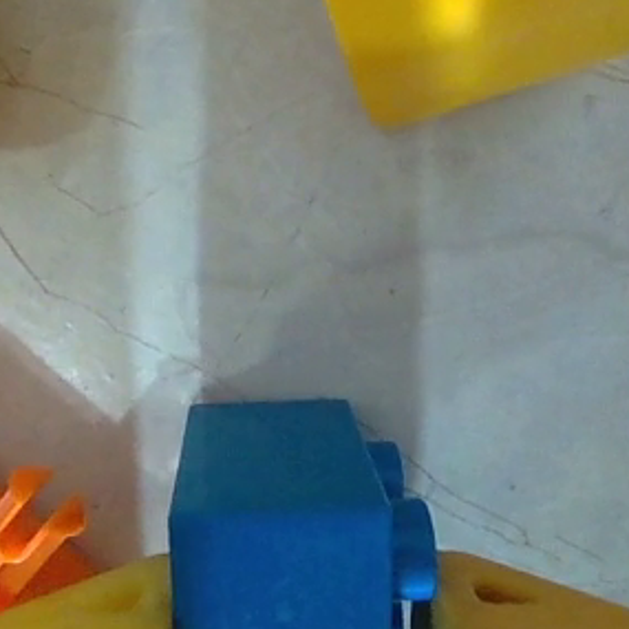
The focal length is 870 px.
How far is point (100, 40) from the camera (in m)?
0.10
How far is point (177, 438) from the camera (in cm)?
10.9
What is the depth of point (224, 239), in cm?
10.4
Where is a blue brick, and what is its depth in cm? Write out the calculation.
Pixel: (272, 614)
Edges: (173, 600), (431, 600)
Apparent size = 431 − 173 = 258 px
Actual size ≈ 2.4 cm
Depth = focal length × actual size / apparent size = 870 × 2.4 / 258 = 8.1 cm
